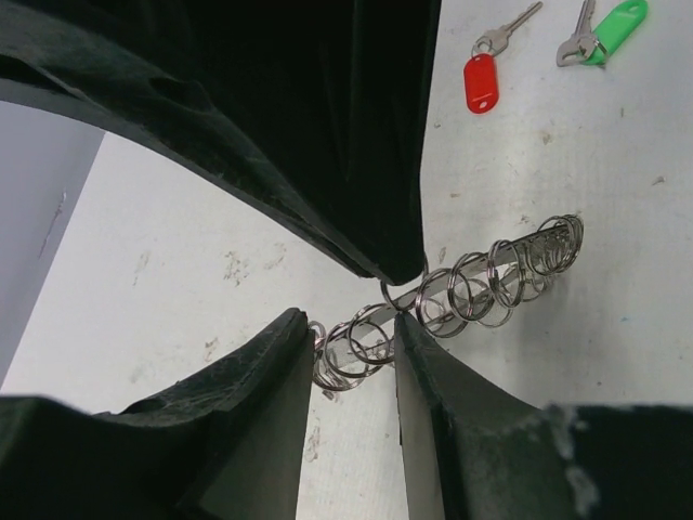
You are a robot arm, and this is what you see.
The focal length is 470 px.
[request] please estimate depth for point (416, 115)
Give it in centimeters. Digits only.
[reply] 11.3
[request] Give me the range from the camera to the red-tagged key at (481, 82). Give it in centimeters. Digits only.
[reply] 32.3
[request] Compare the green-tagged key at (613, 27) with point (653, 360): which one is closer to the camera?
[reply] point (653, 360)
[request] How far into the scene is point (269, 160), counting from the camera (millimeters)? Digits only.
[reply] 89
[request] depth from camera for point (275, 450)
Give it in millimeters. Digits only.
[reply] 98
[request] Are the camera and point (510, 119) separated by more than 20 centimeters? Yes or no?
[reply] Yes
